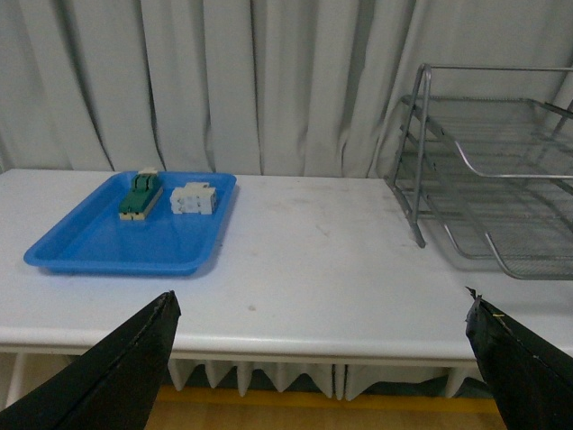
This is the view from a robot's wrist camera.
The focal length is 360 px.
* **depth reading for the point at (x=92, y=379) (cm):** 6.6
* **closest between the point at (x=348, y=17) and the point at (x=338, y=144):** point at (x=348, y=17)
* **camera range to the blue tray at (x=106, y=242) (cm):** 58.0
* **dist the blue tray at (x=106, y=242) to the point at (x=338, y=144) (cm):** 47.0
* **measured depth of the point at (x=378, y=349) (cm):** 40.6
* **the point at (x=423, y=128) camera distance (cm):** 58.6
